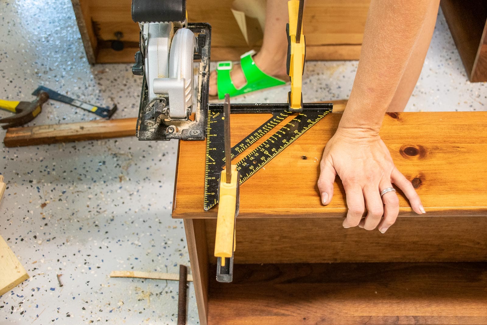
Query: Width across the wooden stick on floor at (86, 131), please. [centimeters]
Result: 4.8 cm
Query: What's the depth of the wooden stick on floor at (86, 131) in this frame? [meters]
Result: 1.911 m
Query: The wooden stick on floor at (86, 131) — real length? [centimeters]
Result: 95.6 cm
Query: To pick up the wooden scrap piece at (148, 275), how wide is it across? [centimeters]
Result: 1.5 cm
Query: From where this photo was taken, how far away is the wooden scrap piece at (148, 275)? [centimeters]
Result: 170.8 cm
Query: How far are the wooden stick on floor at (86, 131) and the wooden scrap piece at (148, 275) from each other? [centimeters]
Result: 46.4 cm
